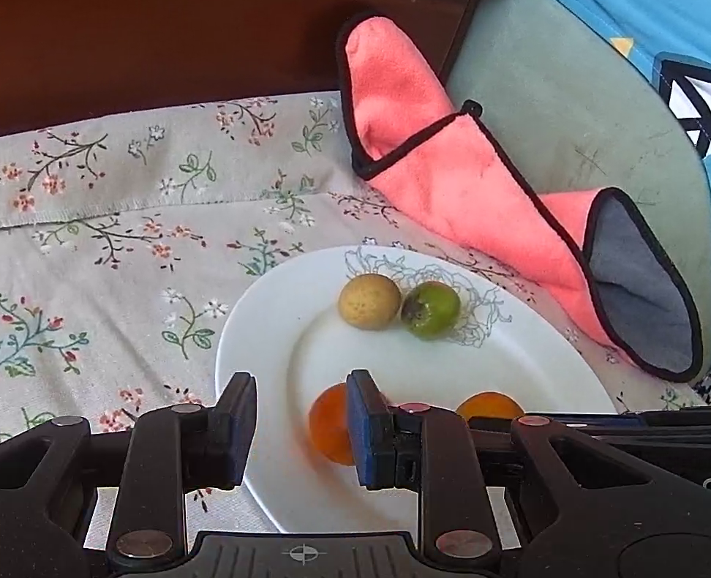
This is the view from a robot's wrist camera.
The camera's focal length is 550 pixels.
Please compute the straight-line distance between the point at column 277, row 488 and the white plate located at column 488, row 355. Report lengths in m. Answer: It's about 0.148 meters.
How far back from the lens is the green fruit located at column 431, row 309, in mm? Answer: About 258 millimeters from the camera.
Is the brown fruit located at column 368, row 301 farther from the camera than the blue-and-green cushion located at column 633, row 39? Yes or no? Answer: no
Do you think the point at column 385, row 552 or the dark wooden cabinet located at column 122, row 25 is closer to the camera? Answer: The point at column 385, row 552 sits closer.
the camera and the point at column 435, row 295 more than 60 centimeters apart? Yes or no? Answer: no
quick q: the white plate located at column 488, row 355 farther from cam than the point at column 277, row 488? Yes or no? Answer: yes
